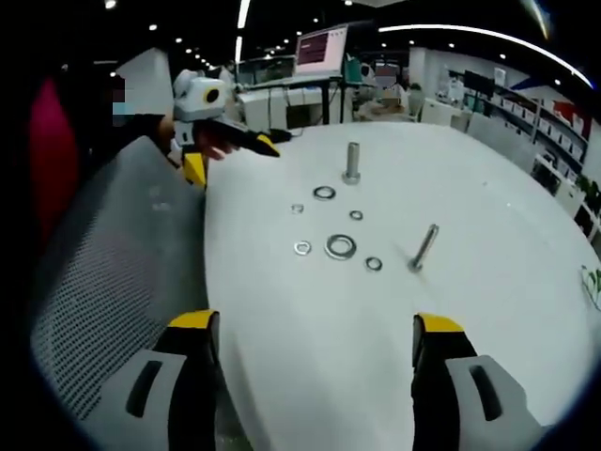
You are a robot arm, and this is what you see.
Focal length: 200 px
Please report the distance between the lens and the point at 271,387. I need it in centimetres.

11.9 cm

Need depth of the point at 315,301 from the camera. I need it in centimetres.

17.7 cm

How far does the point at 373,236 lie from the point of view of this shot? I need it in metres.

0.233 m

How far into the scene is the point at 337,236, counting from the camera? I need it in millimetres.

234 mm

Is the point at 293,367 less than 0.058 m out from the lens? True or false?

False

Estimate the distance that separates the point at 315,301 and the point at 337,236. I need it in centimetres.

8.6 cm

